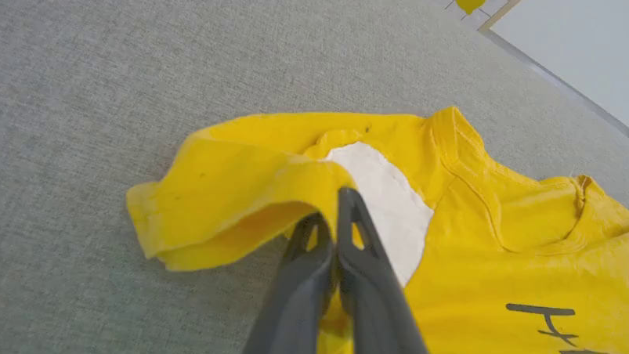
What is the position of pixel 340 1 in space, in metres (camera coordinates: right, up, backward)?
(0.018, 0.121, -0.261)

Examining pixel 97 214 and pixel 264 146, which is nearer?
pixel 97 214

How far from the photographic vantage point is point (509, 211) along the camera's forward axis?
0.23 m

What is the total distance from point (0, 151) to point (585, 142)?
441mm

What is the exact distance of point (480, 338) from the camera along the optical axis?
0.18 metres

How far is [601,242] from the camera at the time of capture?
255 mm

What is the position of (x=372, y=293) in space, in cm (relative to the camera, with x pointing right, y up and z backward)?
(1.1, -2.2, -7.3)

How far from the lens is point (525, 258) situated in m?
0.21

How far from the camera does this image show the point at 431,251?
192 millimetres

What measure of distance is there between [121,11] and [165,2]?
2.3cm

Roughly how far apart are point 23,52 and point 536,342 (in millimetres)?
265

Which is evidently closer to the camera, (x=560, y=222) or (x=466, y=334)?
(x=466, y=334)

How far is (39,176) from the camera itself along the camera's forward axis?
133mm

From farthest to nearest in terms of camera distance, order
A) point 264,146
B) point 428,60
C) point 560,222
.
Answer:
point 428,60 > point 560,222 > point 264,146

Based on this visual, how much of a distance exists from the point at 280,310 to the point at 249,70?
0.15 meters

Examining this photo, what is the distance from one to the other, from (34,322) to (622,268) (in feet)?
1.06

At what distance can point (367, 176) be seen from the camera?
19.0 cm

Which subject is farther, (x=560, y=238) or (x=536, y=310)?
(x=560, y=238)

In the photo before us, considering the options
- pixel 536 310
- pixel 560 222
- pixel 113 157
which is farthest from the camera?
pixel 560 222

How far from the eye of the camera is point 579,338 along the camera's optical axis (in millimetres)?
207

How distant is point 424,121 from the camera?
0.749 ft

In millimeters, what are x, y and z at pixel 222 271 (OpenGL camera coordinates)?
(-35, -36, -149)

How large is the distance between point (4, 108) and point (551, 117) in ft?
1.29
